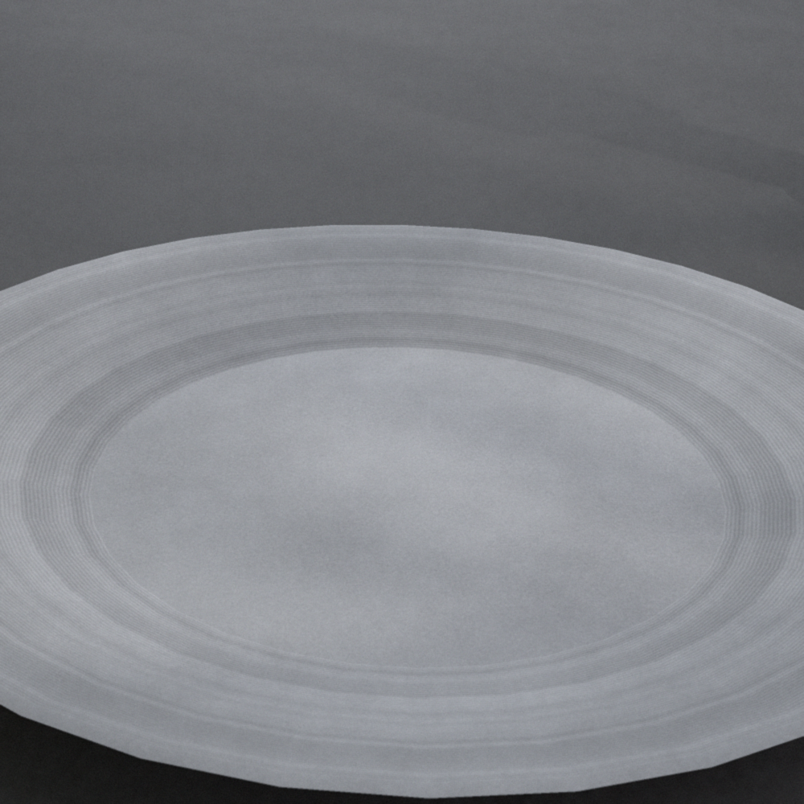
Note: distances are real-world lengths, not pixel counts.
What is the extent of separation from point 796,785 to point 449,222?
290 mm

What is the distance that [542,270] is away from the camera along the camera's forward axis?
403 millimetres

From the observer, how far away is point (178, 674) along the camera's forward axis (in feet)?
0.777

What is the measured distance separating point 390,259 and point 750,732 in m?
0.222

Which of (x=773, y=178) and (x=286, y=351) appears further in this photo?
(x=773, y=178)

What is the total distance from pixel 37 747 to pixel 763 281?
29.4 centimetres

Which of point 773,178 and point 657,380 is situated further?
point 773,178

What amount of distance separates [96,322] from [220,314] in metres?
0.035

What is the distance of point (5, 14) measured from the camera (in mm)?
786

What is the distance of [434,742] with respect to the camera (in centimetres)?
21.7

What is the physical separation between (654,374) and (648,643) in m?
0.119

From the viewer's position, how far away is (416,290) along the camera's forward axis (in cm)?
39.8

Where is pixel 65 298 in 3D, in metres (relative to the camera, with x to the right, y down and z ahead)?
(-0.090, -0.028, 0.368)

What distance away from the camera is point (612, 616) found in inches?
10.62

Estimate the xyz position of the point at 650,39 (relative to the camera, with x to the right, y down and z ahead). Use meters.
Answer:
(0.141, -0.206, 0.784)

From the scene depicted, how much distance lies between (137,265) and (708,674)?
8.39 inches

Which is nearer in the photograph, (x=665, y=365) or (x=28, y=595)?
(x=28, y=595)

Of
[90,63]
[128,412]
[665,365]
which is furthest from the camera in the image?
[90,63]

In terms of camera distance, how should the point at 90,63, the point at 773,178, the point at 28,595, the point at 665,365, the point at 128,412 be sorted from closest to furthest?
the point at 28,595 < the point at 128,412 < the point at 665,365 < the point at 773,178 < the point at 90,63

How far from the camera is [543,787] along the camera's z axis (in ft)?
0.659

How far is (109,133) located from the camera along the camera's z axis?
1.888 feet

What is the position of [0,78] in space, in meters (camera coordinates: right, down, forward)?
(-0.190, -0.153, 0.654)

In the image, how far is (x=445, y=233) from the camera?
416 millimetres
